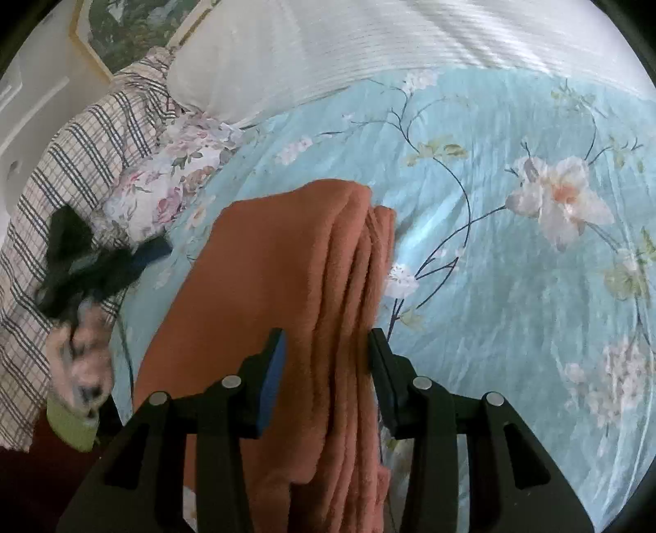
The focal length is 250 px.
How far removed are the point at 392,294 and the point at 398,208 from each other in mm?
88

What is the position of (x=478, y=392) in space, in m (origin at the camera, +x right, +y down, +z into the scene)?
(0.086, 0.069, 0.109)

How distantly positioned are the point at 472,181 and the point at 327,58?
1.183 feet

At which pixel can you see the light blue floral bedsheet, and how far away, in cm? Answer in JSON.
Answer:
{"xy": [512, 287], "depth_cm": 13.3}

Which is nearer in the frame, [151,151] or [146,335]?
[146,335]

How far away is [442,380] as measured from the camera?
0.418ft

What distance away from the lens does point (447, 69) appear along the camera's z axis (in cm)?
27.0

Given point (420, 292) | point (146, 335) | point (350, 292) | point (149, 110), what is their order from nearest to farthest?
point (350, 292) → point (420, 292) → point (146, 335) → point (149, 110)

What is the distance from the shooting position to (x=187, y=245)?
40.7 centimetres

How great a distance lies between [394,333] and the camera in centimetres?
16.5

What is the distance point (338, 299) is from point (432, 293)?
0.078 metres

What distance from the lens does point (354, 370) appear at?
0.381ft

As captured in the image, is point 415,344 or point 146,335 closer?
point 415,344

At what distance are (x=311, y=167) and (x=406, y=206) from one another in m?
0.163

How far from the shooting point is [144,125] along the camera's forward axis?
1.649 feet

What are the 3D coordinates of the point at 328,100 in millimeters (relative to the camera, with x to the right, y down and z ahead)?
(6, -317, 394)

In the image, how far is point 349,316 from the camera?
0.427ft

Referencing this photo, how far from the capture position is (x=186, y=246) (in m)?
0.409
